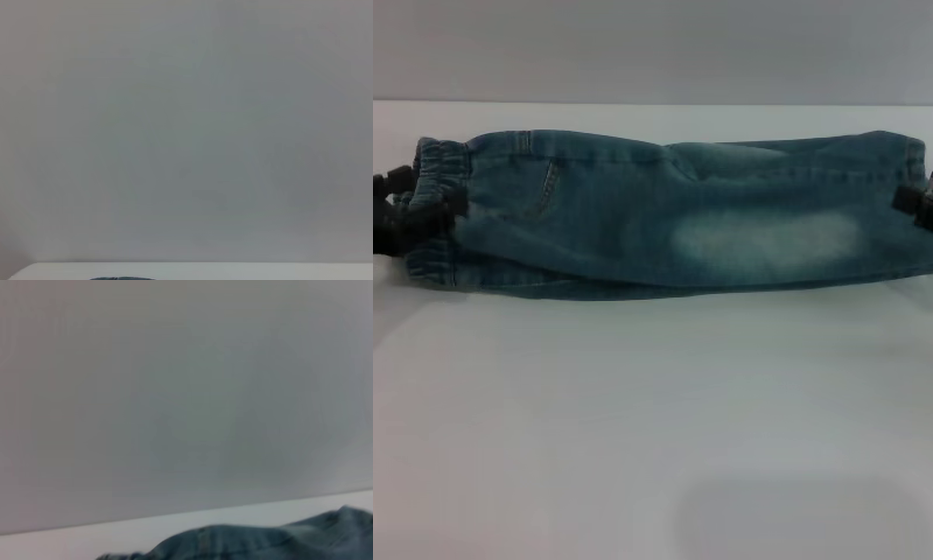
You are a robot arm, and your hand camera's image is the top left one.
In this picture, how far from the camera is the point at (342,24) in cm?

36.5 centimeters

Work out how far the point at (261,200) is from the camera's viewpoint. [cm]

49.3 centimeters

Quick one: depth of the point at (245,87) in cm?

43.7 centimeters

